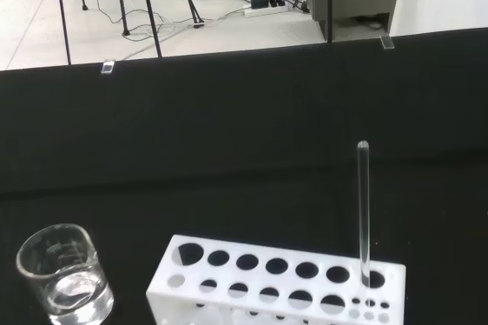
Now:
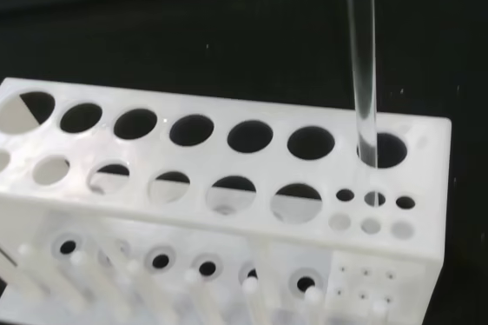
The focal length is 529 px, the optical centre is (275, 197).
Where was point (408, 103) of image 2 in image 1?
[385, 249]
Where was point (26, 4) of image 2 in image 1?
[144, 177]
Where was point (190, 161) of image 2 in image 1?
[278, 281]
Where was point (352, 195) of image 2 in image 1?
[359, 301]
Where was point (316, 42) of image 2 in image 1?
[329, 208]
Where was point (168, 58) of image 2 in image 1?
[239, 216]
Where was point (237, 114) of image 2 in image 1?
[299, 258]
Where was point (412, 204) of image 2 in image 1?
[388, 306]
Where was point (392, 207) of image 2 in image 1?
[378, 307]
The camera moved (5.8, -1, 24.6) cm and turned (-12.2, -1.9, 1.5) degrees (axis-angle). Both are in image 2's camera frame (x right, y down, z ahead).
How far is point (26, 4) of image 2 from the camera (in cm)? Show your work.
Same point in image 1: (144, 177)
Lens distortion: small
With the camera's turn undone = (144, 177) rotated by (12.2, 1.9, -1.5) degrees = (157, 65)
Parallax in x = 157 - 26 = 131 px
Pixels from centre = 157 - 275 = -118 px
Depth = (focal length · move right - pixels from centre · move ahead) / parallax = (529 · 5.8 - (-118) · 24.6) / 131 = (3068.2 - (-2902.8)) / 131 = 5971 / 131 = 45.6 cm
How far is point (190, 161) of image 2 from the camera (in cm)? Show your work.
Same point in image 1: (278, 281)
Lens distortion: small
With the camera's turn undone = (278, 281) rotated by (12.2, 1.9, -1.5) degrees = (296, 167)
Parallax in x = 296 - 190 = 106 px
Pixels from centre = 296 - 275 = 21 px
Depth = (focal length · move right - pixels from centre · move ahead) / parallax = (529 · 5.8 - 21 · 24.6) / 106 = (3068.2 - 516.6) / 106 = 2551.6 / 106 = 24.1 cm
